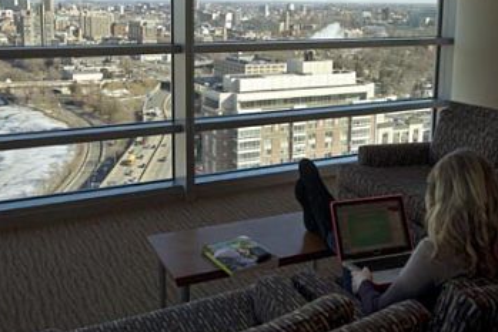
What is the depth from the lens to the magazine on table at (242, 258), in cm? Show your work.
Edge pixels: (203, 249), (273, 257)
True size across the line of sight ≈ 31.0 cm
Apparent size = √((273 - 203)² + (257 - 249)²) = 70 px
Focal length ≈ 610 px
Distance = focal length × true size / apparent size = 610 × 31.0 / 70 = 270.1 cm
